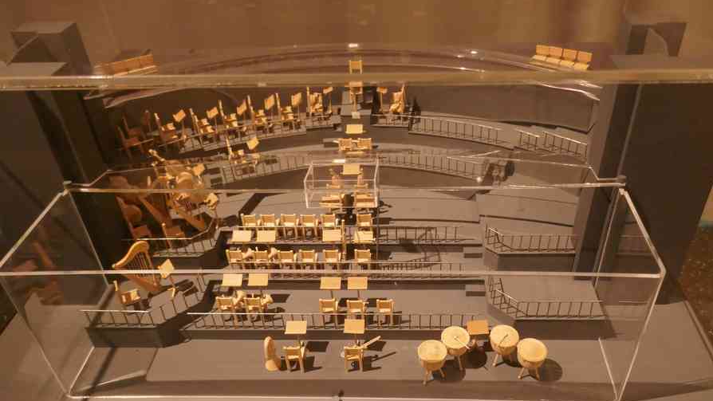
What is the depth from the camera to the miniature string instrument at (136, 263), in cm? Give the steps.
Edges: (124, 254), (162, 289)
Physical size across the line of sight ≈ 6.9 cm
Size in pixels = √((162 − 124)² + (289 − 254)²) = 52 px
Focal length ≈ 550 px
Depth = focal length × physical size / size in pixels = 550 × 6.9 / 52 = 73.0 cm
